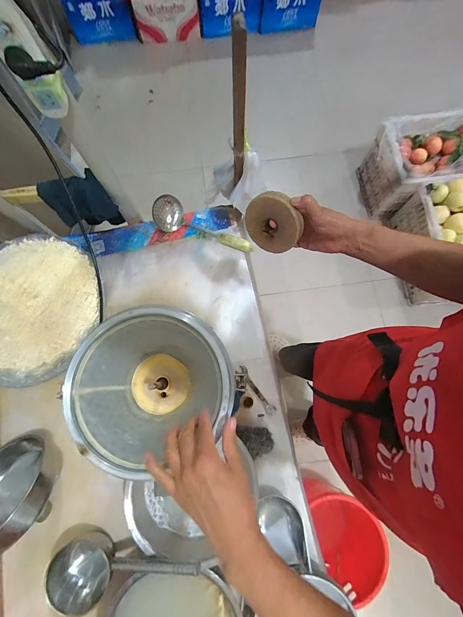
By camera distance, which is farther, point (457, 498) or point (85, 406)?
point (85, 406)

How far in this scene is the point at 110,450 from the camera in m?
0.377

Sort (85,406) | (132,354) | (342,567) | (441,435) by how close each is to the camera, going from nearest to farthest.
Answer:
(441,435) < (85,406) < (132,354) < (342,567)

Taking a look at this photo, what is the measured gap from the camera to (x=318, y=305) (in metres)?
1.350

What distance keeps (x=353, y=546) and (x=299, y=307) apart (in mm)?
977

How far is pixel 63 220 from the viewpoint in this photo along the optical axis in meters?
0.811

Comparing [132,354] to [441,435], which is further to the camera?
[132,354]

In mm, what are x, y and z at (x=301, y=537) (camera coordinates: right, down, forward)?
(177, 578, 687)

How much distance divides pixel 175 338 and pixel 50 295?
0.462m

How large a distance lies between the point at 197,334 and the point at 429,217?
1.299 metres

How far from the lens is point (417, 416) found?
0.270 metres

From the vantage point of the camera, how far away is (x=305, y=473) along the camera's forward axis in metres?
1.208

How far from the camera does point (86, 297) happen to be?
734mm

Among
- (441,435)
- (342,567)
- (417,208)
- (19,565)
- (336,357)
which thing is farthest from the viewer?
(417,208)

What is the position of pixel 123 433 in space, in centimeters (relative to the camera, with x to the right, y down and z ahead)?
(-16.0, 18.5, 40.3)

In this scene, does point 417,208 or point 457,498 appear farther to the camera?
point 417,208

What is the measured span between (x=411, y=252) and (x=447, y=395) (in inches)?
9.01

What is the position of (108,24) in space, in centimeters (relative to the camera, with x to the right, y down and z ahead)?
(-75.7, -174.4, 166.8)

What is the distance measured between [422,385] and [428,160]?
66.51 inches

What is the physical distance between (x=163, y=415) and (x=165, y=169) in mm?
1475

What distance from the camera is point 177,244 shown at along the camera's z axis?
89.6 cm

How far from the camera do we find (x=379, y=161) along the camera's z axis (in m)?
1.376

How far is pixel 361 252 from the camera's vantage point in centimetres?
43.0
